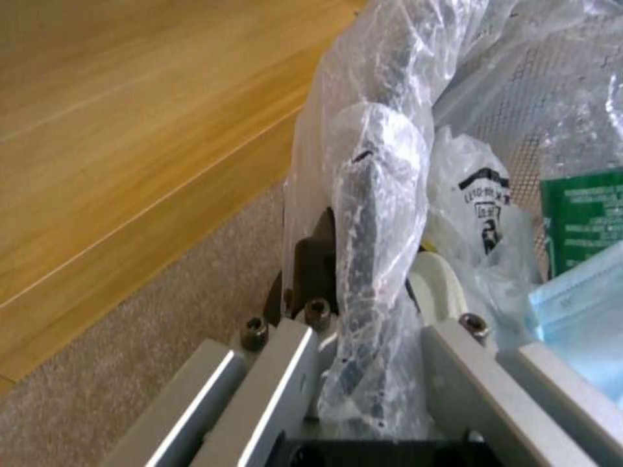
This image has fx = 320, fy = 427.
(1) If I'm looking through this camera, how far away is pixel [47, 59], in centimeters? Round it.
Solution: Approximately 34 cm.
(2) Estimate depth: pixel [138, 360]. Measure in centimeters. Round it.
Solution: Approximately 31 cm.
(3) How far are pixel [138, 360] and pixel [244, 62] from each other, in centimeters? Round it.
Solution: Approximately 29 cm.
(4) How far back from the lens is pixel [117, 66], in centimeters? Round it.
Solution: Approximately 36 cm.
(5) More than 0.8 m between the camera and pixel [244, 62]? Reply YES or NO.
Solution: NO.
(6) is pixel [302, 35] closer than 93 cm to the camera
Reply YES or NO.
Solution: YES.
